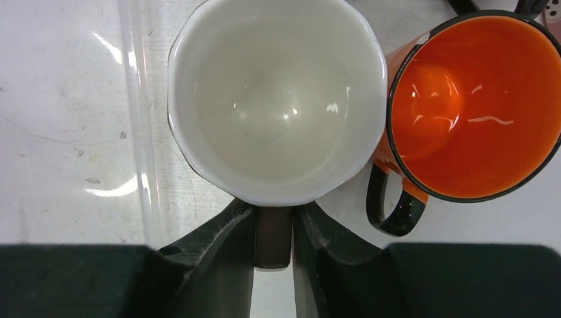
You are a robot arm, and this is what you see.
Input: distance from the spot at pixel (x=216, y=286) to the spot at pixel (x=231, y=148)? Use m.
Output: 0.068 meters.
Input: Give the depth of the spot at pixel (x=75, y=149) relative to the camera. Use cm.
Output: 22.5 centimeters.
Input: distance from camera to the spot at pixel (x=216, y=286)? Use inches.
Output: 2.3 inches.
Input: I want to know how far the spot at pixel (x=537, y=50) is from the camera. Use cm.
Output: 13.9 centimeters.
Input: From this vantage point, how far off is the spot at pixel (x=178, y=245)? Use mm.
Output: 77 millimeters.
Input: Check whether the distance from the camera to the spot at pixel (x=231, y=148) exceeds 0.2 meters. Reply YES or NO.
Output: NO.
